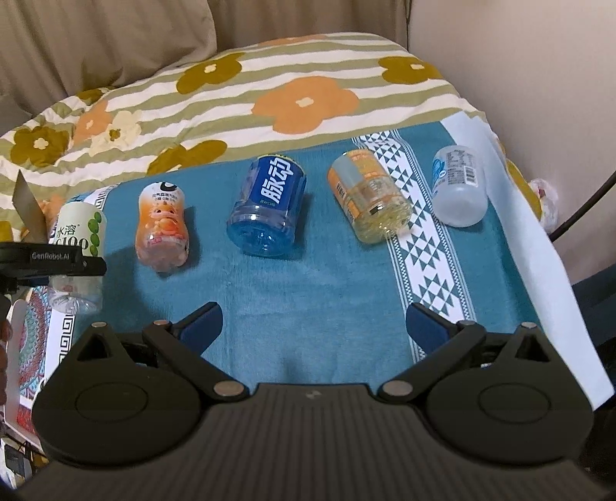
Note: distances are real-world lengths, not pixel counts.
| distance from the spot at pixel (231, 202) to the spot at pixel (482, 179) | 28.3 cm |
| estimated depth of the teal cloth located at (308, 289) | 26.9 cm |
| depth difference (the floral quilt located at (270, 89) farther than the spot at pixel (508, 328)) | 56.9 cm |
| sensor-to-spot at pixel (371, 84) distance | 76.3 cm |
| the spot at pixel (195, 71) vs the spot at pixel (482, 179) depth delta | 64.9 cm |
